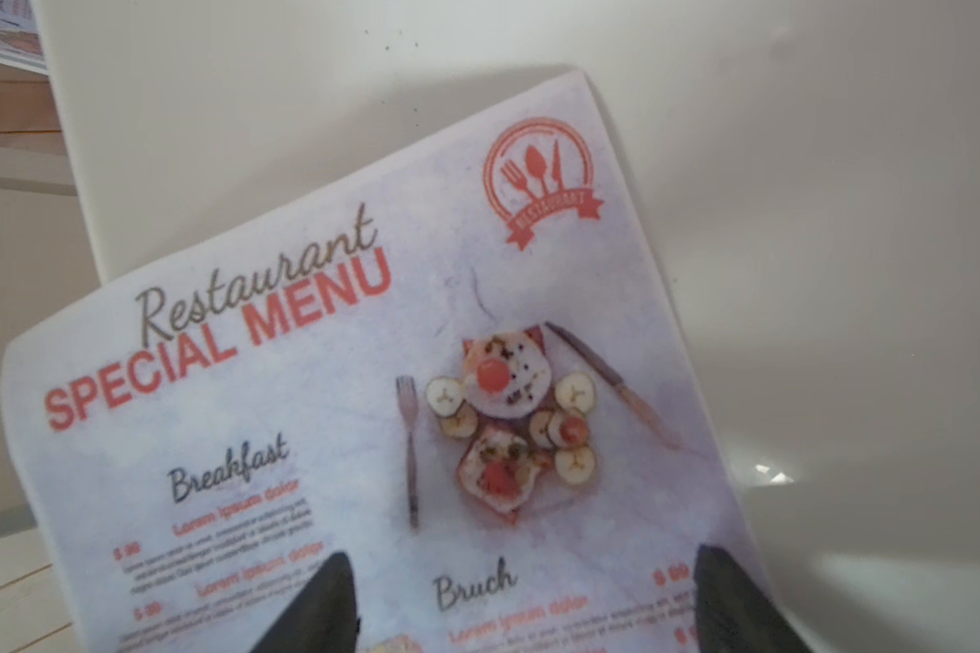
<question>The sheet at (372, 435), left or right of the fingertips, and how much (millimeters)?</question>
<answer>Left 31mm.</answer>
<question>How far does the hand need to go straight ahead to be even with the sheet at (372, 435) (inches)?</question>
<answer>0.7in.</answer>
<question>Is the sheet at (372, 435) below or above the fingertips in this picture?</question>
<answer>Above.</answer>
